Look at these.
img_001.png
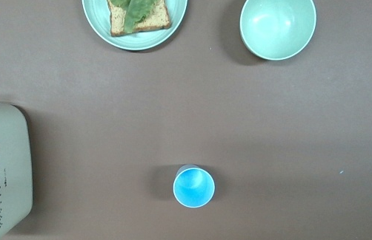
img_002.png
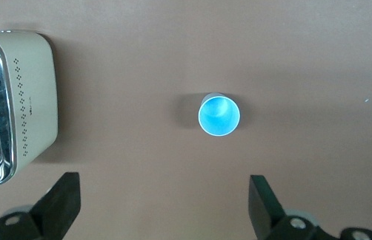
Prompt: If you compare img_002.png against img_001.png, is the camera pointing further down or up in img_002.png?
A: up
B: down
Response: B

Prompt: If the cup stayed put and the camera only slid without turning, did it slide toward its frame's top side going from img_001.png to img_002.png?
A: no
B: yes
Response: A

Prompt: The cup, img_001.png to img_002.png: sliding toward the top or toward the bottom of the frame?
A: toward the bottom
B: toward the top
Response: B

